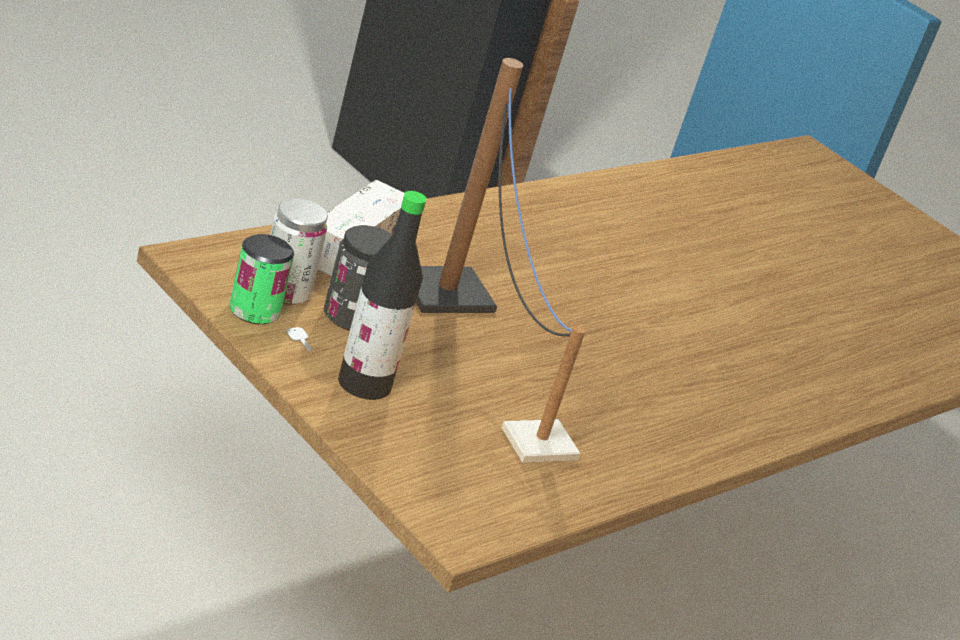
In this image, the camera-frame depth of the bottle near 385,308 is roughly 7.4 ft.
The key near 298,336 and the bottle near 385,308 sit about 0.7 ft from each other.
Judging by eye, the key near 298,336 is 7.9 ft from the camera.
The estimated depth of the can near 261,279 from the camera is 7.7 ft.
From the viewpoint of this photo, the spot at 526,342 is 8.4 ft away.
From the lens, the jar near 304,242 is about 7.9 ft away.
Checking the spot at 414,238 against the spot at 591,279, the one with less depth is the spot at 414,238.
